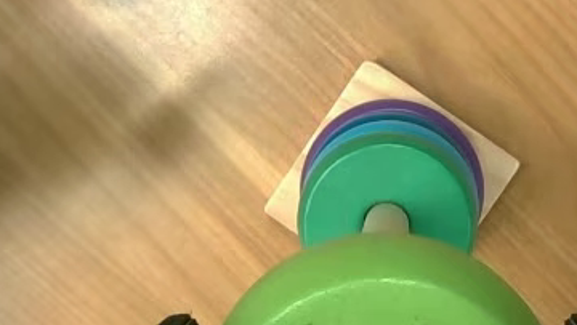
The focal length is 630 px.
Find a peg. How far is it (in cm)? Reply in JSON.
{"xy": [385, 216], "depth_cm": 20.1}
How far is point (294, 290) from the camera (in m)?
0.085
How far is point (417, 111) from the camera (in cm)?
25.9
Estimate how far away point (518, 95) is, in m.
0.294
